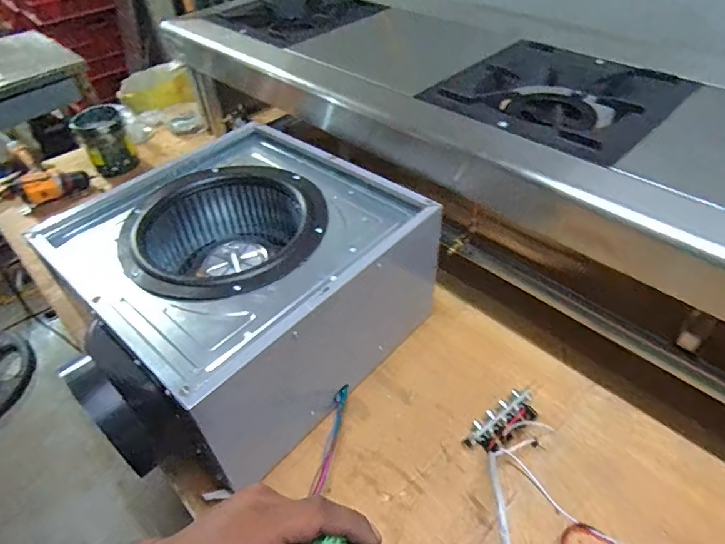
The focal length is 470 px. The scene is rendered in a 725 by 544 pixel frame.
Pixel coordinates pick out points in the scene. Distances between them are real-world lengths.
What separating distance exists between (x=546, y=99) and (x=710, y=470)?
553 millimetres

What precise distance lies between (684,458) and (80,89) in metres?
2.008

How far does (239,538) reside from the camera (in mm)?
275

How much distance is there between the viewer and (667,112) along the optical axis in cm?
63.1

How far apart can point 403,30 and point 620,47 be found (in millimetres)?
462

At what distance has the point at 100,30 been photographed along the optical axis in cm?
221.1

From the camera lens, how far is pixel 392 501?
585 millimetres

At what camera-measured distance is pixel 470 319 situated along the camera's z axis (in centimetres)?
76.1

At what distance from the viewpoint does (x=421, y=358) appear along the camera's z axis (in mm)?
718

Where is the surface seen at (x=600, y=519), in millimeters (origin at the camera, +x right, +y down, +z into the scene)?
(283, 295, 572)

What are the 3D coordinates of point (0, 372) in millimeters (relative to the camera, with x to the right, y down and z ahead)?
(-1195, 333, 1542)

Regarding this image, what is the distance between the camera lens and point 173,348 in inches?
20.25

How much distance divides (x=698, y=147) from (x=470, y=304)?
36.6cm

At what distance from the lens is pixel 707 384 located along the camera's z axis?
0.619 meters

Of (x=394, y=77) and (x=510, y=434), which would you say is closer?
(x=510, y=434)

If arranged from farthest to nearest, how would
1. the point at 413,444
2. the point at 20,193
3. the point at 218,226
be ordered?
the point at 20,193 > the point at 218,226 > the point at 413,444

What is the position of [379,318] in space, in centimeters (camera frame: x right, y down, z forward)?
(2.3, 6.6, 66.7)

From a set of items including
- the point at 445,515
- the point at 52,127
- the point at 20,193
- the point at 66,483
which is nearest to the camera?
the point at 445,515

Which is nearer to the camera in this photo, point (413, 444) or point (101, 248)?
point (413, 444)

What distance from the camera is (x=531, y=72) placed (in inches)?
30.00

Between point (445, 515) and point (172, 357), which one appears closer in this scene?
point (172, 357)

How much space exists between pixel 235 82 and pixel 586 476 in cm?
102.6

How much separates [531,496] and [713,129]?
0.508 meters
